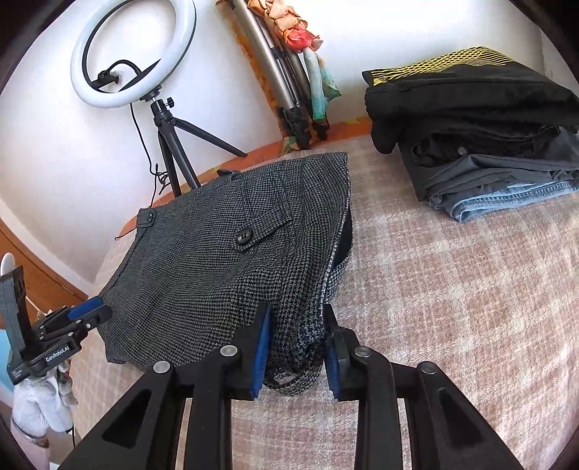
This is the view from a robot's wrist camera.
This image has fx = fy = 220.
Which is closest to the camera between the spot at pixel x=452, y=267 and the folded silver tripod at x=275, y=72?
=> the spot at pixel x=452, y=267
Determine whether the pants at x=217, y=260 or the black tripod at x=170, y=140 is closer to the camera.
=> the pants
Report the point-to-point distance between the folded silver tripod at x=275, y=72 and the pants at x=217, y=260. Round it.
=> approx. 0.26m
I'm trying to figure out if the spot at pixel x=270, y=180 or the spot at pixel x=370, y=208 is closer to the camera. Which?
=> the spot at pixel x=370, y=208
Which is nearer to the camera, would you say: the spot at pixel x=358, y=208 or the spot at pixel x=204, y=186?
=> the spot at pixel x=358, y=208
In this image, is the spot at pixel x=304, y=299 over 0.25m away from the camera? Write 1 for yes and 0 for no.
=> 0
